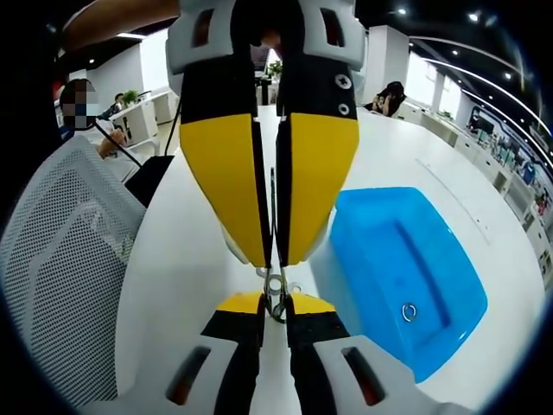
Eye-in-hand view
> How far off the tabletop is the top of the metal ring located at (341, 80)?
0.149 meters
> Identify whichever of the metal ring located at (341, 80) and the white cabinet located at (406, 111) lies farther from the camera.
The white cabinet
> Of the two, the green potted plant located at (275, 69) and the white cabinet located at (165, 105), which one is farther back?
The white cabinet
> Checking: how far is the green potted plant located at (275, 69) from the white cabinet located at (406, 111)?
2.351 meters
